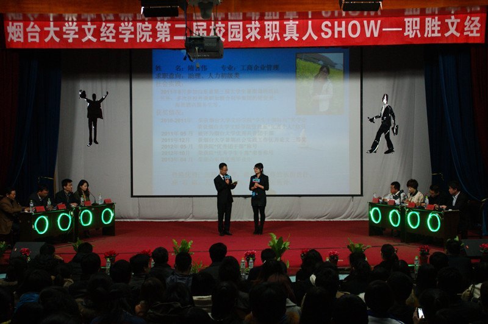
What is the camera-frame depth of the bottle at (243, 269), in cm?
940.0
